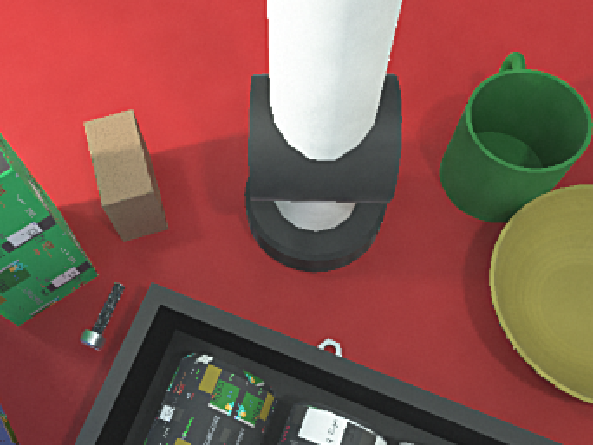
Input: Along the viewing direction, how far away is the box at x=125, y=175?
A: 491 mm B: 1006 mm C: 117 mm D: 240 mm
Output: A
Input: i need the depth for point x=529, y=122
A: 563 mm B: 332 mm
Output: A
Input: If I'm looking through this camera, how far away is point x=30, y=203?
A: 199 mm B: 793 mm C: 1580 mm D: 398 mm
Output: D
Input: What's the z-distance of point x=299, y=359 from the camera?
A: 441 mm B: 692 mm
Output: A
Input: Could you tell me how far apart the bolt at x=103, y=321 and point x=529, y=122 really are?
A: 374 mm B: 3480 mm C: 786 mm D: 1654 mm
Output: A
